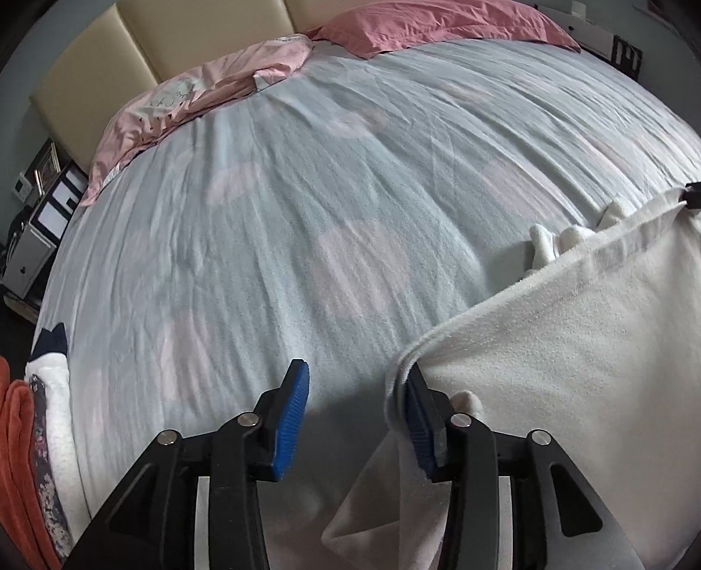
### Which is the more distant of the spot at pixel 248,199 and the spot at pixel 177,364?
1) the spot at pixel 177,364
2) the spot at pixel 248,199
2)

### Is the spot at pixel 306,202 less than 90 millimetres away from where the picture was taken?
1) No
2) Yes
1)

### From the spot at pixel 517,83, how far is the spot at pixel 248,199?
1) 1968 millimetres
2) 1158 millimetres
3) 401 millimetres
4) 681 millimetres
3)

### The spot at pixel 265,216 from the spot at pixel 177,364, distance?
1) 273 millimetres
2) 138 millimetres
2)

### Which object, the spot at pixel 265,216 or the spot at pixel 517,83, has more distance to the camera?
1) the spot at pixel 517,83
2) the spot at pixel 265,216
1)

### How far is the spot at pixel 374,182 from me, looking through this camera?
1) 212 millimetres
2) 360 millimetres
1)

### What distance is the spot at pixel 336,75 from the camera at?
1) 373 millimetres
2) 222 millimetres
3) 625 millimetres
1)

